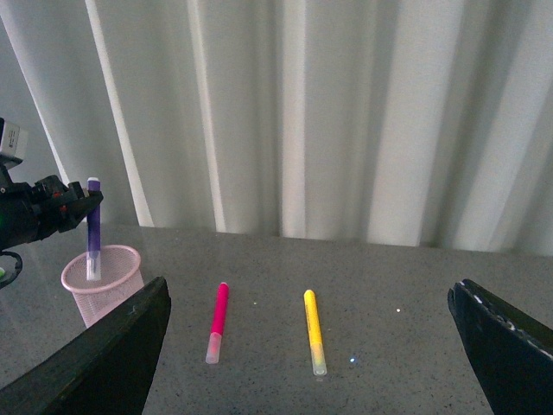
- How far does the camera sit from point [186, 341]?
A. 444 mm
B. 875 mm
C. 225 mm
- A
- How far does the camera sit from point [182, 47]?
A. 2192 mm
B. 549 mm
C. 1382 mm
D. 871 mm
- B
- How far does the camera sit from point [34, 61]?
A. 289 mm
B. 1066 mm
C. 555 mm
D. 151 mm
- C
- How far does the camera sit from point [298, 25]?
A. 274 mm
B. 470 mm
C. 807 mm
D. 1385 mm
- B
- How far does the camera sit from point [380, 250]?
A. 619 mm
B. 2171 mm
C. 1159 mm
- A
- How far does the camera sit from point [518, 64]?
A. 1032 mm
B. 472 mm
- B
